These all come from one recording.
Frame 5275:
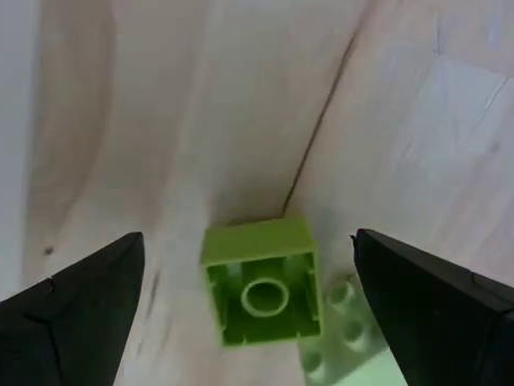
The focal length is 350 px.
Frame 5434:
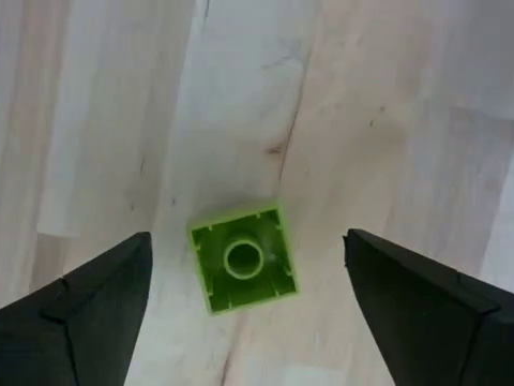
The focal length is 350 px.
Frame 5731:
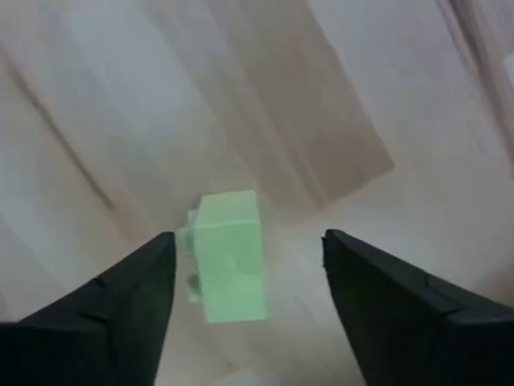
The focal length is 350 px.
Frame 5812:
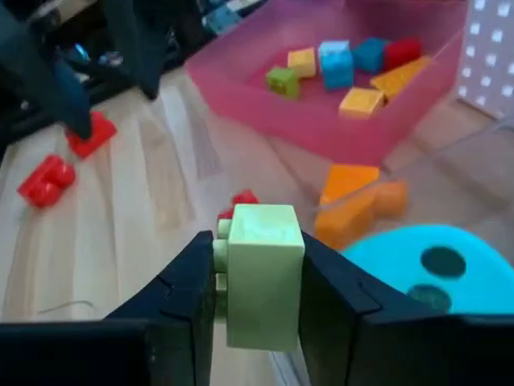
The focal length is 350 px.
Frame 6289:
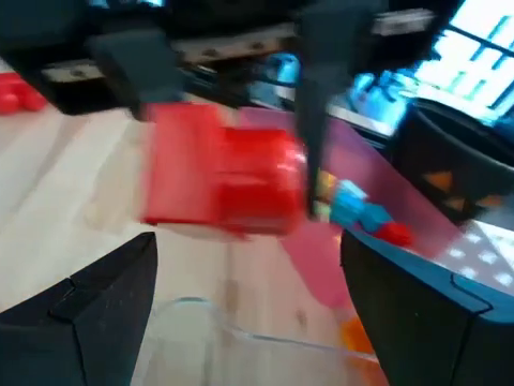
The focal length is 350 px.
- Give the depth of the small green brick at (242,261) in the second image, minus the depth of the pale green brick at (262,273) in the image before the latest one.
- 3.2 cm.
